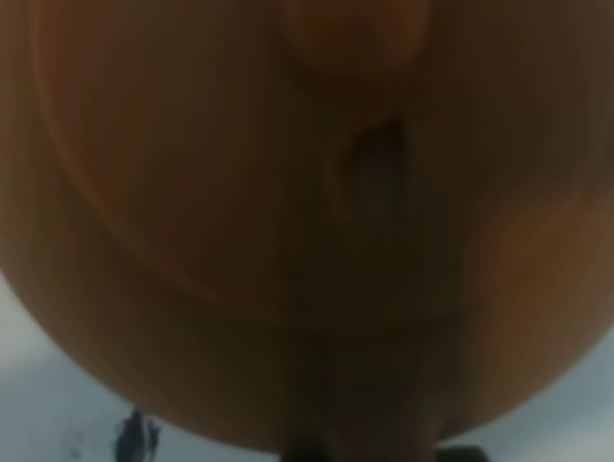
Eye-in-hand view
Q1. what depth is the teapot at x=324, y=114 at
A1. 13.7 centimetres

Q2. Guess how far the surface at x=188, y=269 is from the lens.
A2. 13.5 centimetres

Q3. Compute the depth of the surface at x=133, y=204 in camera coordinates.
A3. 13.6 centimetres

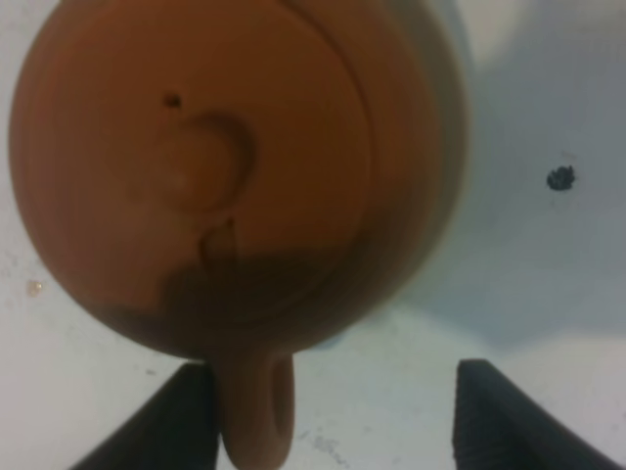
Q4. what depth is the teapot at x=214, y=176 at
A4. 9.4 centimetres

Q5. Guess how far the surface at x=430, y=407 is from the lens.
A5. 17.8 centimetres

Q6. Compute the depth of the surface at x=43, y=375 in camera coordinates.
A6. 18.5 centimetres

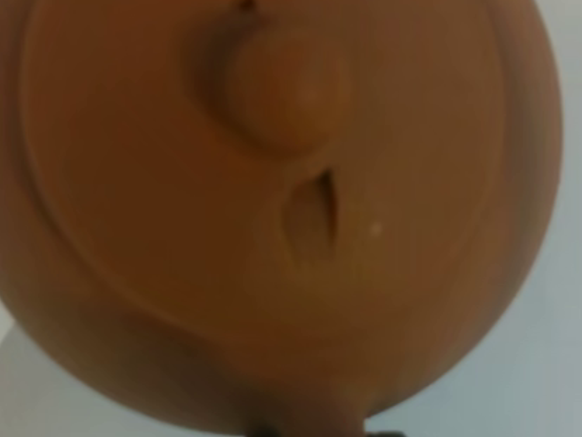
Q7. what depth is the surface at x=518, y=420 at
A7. 38.2 centimetres

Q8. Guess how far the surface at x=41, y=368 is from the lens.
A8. 34.0 centimetres

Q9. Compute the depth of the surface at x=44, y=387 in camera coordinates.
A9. 34.1 centimetres

